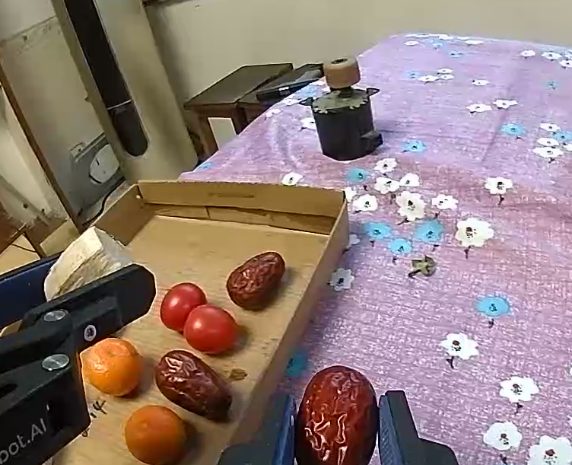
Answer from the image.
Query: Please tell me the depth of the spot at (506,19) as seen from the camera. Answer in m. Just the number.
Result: 1.139
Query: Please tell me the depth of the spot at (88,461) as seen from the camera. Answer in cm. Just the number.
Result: 23.9
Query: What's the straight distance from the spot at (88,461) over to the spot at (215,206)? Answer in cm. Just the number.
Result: 22.8
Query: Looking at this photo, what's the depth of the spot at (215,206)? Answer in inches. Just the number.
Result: 15.6
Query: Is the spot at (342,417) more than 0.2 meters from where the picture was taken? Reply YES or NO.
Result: NO
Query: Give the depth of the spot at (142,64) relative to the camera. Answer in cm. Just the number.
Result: 185.4
